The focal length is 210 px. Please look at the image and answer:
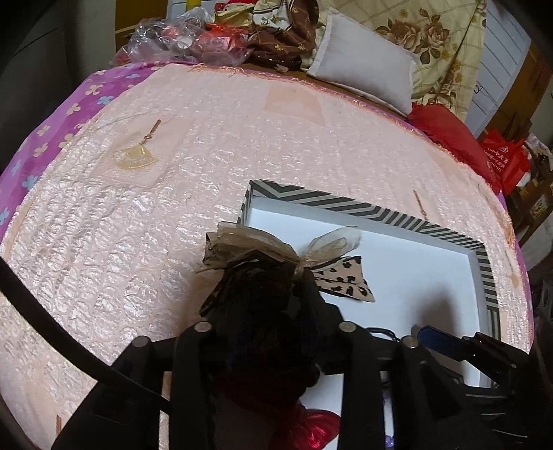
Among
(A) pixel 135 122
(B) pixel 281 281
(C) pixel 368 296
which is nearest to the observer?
(B) pixel 281 281

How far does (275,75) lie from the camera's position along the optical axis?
394 mm

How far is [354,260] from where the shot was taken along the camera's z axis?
0.516ft

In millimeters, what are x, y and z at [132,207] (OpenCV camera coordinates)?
(-137, -24, 167)

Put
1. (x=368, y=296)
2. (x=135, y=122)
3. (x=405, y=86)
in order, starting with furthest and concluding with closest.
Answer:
(x=405, y=86) > (x=135, y=122) > (x=368, y=296)

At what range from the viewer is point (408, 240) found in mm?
205

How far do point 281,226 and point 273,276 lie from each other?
7.3cm

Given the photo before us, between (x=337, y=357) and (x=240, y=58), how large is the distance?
0.73 meters

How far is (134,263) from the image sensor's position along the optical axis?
14.3cm

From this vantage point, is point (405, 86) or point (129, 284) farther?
point (405, 86)

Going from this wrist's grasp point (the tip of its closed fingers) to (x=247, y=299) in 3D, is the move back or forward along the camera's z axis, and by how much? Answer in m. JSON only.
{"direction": "back", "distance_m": 0.033}

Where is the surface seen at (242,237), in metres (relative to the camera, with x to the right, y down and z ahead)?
(-0.018, 0.003, 0.107)

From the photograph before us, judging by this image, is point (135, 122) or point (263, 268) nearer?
point (263, 268)

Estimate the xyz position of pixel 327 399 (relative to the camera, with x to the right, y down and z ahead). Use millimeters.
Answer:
(37, 123, 117)

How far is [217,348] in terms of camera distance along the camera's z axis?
0.07 m

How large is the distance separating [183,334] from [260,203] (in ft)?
0.41

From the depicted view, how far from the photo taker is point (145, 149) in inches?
8.15

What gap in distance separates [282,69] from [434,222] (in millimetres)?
609

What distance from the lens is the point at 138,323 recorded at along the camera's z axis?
12.2cm

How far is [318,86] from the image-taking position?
38.8 centimetres

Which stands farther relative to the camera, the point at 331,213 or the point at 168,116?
the point at 168,116

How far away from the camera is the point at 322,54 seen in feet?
1.72

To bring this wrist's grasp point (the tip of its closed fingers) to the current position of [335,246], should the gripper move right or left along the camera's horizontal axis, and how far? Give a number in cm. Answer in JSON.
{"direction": "right", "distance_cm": 4.0}

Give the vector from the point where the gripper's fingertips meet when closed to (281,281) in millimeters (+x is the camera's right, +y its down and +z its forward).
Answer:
(3, -8, -16)

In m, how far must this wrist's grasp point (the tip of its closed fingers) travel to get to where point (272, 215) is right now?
0.07

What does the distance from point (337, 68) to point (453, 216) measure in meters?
0.58

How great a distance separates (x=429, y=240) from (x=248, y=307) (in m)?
0.22
